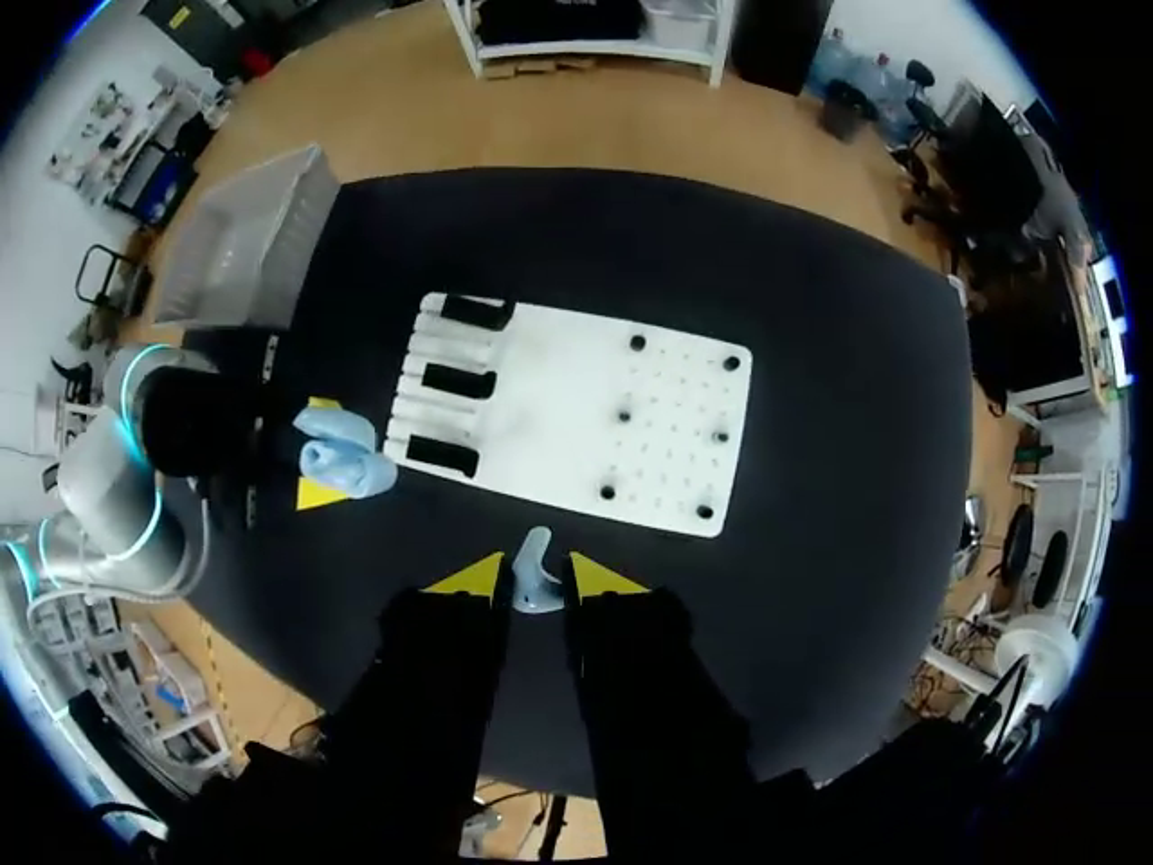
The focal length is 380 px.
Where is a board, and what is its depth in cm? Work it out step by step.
Pixel: (595, 406)
Edge pixels: (549, 505), (590, 314)
Apparent size = sqrt((590 - 549)**2 + (505 - 314)**2) = 195 px
True size ~ 15.8 cm
Depth = focal length * true size / apparent size = 380 * 15.8 / 195 = 30.8 cm
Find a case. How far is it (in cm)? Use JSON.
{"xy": [344, 451], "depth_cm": 16.8}
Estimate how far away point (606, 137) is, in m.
1.128
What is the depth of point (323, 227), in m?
0.368
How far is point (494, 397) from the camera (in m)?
0.310
